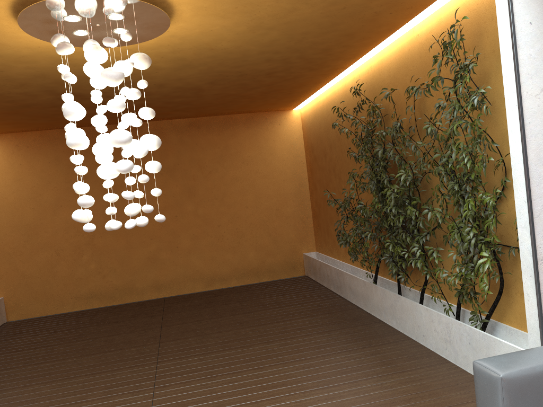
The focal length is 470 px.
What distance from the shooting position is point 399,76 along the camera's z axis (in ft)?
15.7

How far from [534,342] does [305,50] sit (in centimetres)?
330

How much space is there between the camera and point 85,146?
3051 millimetres

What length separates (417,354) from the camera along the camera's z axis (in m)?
4.23

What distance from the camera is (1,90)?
16.3ft

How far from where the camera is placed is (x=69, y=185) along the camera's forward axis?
25.3ft

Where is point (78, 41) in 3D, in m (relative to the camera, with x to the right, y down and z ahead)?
(-1.46, -1.23, 3.57)

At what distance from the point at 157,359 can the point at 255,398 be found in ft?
5.21

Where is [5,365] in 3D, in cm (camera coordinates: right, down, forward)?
(-298, 182, 527)

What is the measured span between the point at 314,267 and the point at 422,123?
3.95m

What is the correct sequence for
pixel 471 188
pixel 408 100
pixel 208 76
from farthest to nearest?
pixel 208 76 > pixel 408 100 > pixel 471 188

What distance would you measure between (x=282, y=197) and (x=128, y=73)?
5.11 m

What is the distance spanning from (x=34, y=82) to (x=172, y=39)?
70.0 inches

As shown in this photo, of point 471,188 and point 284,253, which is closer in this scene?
point 471,188

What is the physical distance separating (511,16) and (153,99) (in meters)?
4.57

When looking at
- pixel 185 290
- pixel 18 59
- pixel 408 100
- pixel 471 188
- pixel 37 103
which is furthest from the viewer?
pixel 185 290

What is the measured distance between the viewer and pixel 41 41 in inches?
145

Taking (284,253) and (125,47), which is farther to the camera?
(284,253)

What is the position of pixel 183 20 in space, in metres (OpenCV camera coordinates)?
(-0.67, -1.40, 3.59)

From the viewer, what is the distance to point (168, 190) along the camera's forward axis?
803 cm

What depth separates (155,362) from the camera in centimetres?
481

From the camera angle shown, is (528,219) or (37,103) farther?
(37,103)

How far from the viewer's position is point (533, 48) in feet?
9.44
